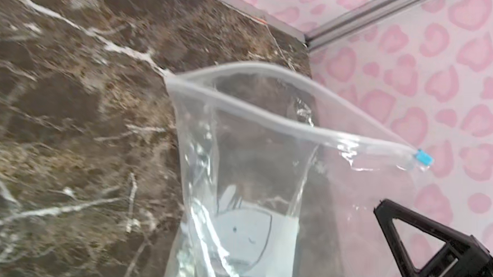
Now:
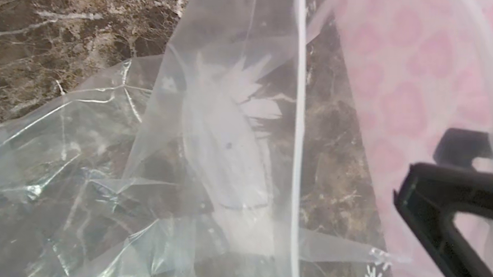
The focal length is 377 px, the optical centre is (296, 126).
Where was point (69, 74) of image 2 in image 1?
[139, 169]
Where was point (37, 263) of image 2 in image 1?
out of view
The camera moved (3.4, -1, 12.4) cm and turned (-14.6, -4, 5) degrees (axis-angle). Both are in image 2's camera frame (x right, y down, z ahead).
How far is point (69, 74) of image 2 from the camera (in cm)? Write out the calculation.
Match in image 1: (139, 169)
Lens distortion: small
With the camera's turn undone = (139, 169) rotated by (14.6, 4, -5) degrees = (169, 85)
Shift in x = 169 - 69 = 100 px
Pixels from centre = 169 - 296 = -127 px
Depth = (focal length * move right - pixels from centre * move ahead) / shift = (377 * 3.4 - (-127) * 12.4) / 100 = (1281.8 - (-1574.8)) / 100 = 2856.6 / 100 = 28.6 cm
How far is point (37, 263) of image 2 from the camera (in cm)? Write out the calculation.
Match in image 1: out of view, so can't triangulate
Depth: about 25.0 cm
